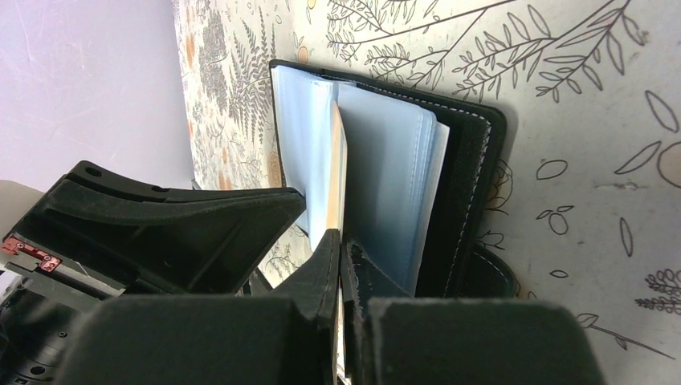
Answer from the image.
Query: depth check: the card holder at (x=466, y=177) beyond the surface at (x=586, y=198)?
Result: Yes.
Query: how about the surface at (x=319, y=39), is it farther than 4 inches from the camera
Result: Yes.
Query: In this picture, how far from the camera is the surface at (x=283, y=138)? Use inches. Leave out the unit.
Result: 8.3
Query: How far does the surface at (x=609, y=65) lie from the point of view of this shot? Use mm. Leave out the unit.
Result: 73
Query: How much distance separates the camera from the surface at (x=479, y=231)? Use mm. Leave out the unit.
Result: 110
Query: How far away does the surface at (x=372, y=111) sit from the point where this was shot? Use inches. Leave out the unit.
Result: 5.1
